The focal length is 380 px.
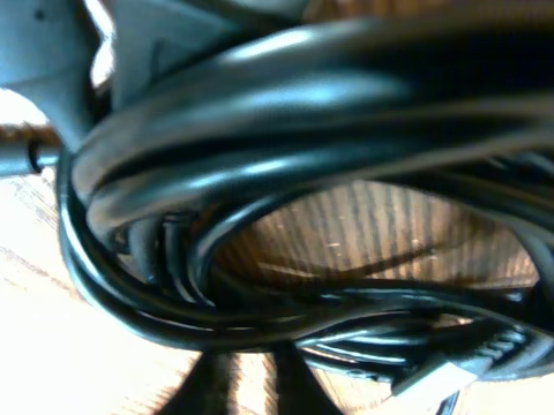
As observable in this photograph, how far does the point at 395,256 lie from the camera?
9.7 cm

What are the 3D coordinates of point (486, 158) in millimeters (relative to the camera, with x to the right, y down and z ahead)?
(36, -9, 67)

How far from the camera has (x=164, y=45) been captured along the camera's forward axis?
0.166 ft

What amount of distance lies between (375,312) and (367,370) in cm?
2.2

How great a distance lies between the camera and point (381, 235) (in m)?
0.09

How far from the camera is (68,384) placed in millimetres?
141

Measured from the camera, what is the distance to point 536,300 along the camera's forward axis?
8.5 centimetres

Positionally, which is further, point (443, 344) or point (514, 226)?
point (443, 344)

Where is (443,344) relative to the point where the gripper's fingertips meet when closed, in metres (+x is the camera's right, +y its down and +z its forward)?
(0.049, 0.001, 0.002)

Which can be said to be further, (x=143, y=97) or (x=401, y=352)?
(x=401, y=352)

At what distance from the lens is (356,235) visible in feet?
0.30

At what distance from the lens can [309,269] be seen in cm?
9.8

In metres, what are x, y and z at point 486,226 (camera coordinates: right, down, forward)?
(0.049, 0.004, 0.091)

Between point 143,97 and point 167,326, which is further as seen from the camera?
point 167,326

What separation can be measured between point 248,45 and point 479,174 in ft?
0.15

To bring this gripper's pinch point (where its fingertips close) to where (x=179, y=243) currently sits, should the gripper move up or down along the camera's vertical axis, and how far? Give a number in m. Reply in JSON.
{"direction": "up", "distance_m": 0.026}

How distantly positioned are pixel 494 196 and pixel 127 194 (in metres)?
0.06

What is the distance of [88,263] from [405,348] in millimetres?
81

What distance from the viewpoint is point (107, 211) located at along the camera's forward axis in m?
0.06

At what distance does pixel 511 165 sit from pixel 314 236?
4.1 centimetres

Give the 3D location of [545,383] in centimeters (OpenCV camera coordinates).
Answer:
(11.6, 7.7, 16.9)

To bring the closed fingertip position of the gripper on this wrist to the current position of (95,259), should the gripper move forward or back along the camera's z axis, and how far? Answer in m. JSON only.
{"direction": "back", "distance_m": 0.022}

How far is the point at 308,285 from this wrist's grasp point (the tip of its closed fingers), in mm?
21

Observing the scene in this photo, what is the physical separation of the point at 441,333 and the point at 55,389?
14.3 centimetres

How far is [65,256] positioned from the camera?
7.3 centimetres
